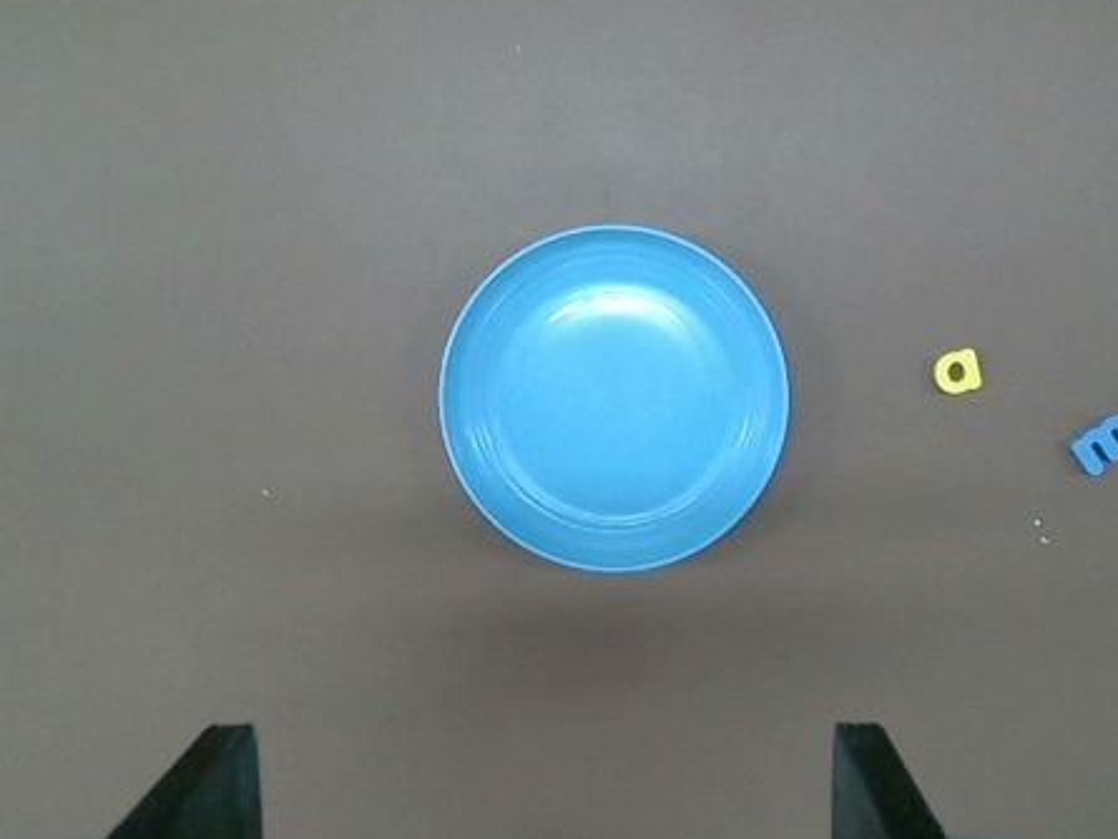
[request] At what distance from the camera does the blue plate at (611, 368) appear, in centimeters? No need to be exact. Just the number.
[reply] 57
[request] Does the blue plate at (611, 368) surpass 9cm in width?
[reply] yep
